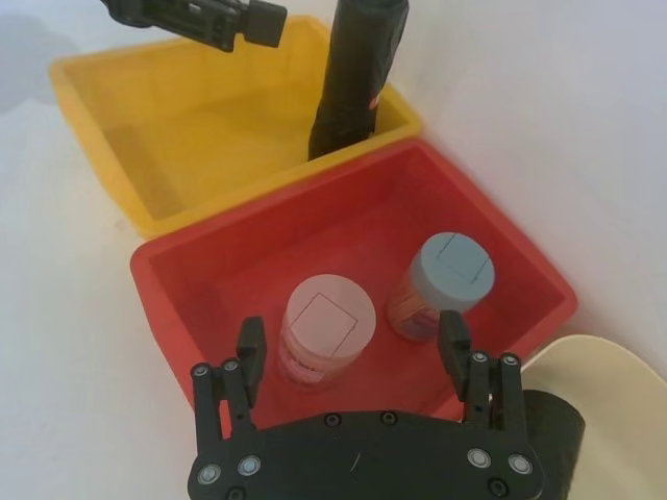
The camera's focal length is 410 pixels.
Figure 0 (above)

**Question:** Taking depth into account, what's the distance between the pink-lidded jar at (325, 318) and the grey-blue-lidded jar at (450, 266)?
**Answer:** 8.7 centimetres

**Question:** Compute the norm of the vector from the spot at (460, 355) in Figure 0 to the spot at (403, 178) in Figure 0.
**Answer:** 22.4 centimetres

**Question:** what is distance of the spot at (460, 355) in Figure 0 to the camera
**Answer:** 15.4 centimetres

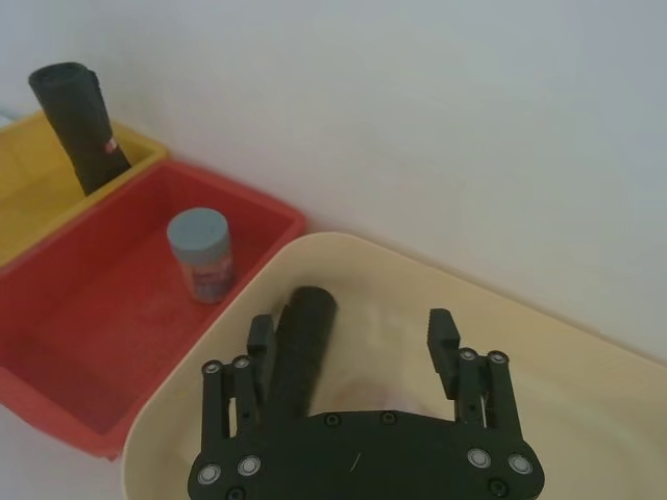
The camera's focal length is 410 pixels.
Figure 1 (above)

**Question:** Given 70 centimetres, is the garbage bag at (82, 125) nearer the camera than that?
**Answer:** Yes

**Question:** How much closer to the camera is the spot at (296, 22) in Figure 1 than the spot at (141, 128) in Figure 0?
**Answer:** 7.9 centimetres

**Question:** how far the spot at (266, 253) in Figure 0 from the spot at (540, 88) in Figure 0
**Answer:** 21.9 centimetres

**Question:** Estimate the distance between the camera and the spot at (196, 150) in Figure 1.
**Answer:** 42.0 centimetres

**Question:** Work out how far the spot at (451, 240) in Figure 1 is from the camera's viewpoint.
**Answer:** 33.5 centimetres

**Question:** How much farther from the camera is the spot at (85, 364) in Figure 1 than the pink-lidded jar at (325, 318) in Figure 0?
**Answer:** 11.9 centimetres

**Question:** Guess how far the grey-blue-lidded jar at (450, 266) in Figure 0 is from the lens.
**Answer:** 25.2 centimetres

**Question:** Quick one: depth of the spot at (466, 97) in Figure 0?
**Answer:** 30.6 centimetres

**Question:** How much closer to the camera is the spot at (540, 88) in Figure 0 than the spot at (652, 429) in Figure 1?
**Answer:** 5.4 centimetres

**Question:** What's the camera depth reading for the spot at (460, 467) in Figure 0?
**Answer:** 10.0 centimetres

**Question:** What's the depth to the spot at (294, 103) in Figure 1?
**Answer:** 33.3 centimetres

